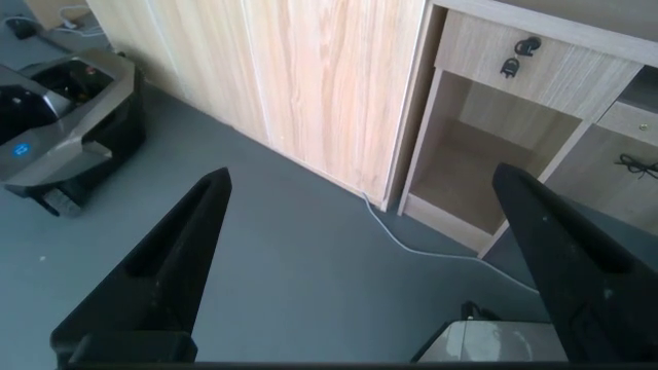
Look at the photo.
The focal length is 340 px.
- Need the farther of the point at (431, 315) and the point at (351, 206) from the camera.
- The point at (351, 206).
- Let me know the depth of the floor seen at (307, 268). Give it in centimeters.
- 88.2 centimeters.
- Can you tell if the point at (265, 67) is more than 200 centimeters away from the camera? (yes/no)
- no
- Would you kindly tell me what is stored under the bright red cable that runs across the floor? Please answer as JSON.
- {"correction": "The cable running across the floor is white or pale grey, not bright red, and nothing can be seen stored under it."}
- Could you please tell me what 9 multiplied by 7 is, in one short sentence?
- Nine multiplied by seven is 63.
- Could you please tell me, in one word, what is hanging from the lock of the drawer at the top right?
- Keys
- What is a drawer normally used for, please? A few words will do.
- Storing small items
